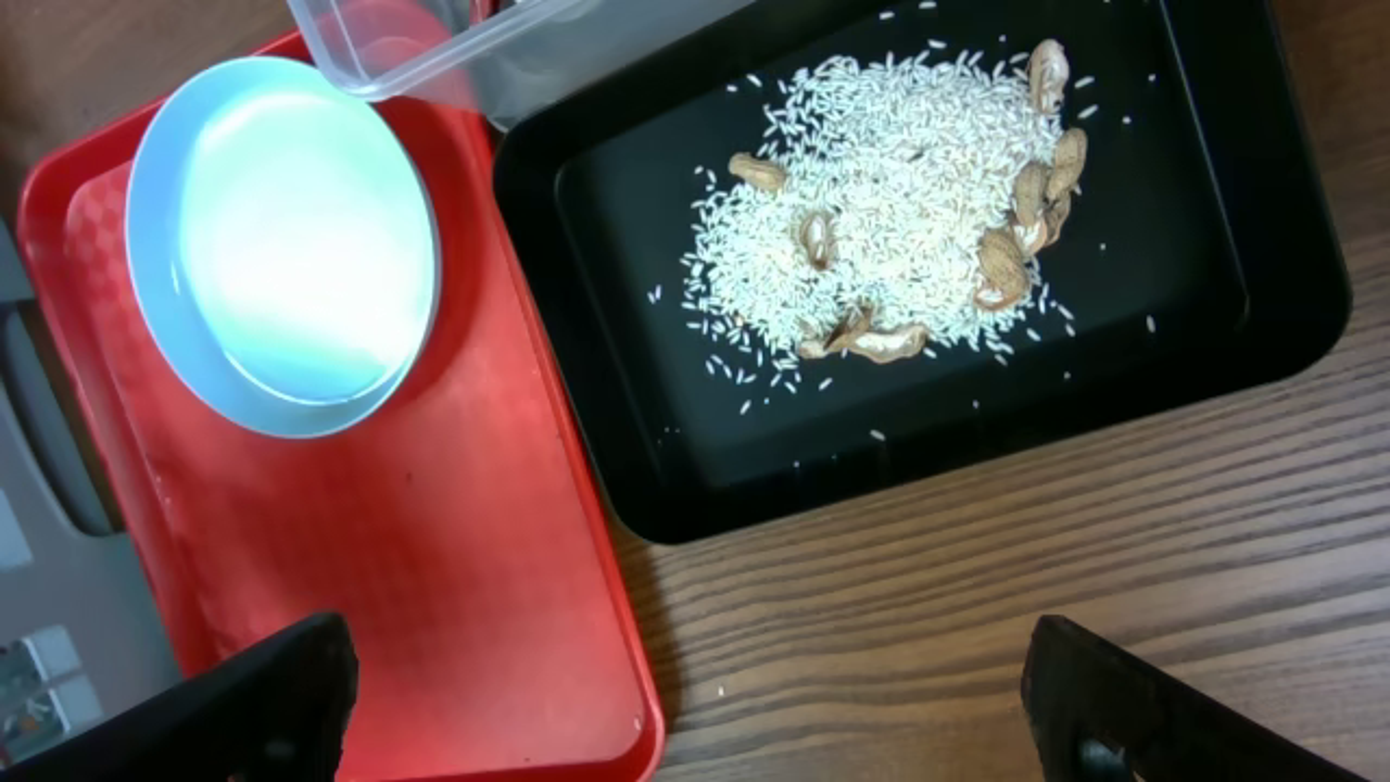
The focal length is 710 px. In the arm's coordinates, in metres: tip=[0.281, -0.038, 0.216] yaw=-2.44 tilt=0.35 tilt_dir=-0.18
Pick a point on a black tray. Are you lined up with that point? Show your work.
Black tray: at (1199, 207)
Spot straight below the gripper: (805, 390)
Error right in the image ≈ 0.143 m
Error up in the image ≈ 0.077 m
Image right, in the arm's axes = (cos(yaw), sin(yaw)) = (cos(-2.44), sin(-2.44)) = (-0.764, -0.645)
Image up, in the arm's axes = (-sin(yaw), cos(yaw)) = (0.645, -0.764)
Move = error right × image right + error up × image up = 0.143 × (-0.764, -0.645) + 0.077 × (0.645, -0.764) = (-0.060, -0.151) m
Goal = tip + move = (0.281, -0.038) + (-0.060, -0.151) = (0.221, -0.189) m
Distance to move = √((-0.060)² + (-0.151)²) = 0.162 m
Lined up (within 0.02 m)? 0.162 ≥ 0.02, so no
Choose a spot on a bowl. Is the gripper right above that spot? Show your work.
Bowl: at (283, 240)
Spot straight below the gripper: (805, 390)
Error right in the image ≈ -0.268 m
Error up in the image ≈ 0.067 m
Image right, in the arm's axes = (cos(yaw), sin(yaw)) = (cos(-2.44), sin(-2.44)) = (-0.764, -0.645)
Image up, in the arm's axes = (-sin(yaw), cos(yaw)) = (0.645, -0.764)
Move = error right × image right + error up × image up = -0.268 × (-0.764, -0.645) + 0.067 × (0.645, -0.764) = (0.248, 0.122) m
Goal = tip + move = (0.281, -0.038) + (0.248, 0.122) = (0.529, 0.084) m
Distance to move = √(0.248² + 0.122²) = 0.276 m
Lined up (within 0.02 m)? 0.276 ≥ 0.02, so no
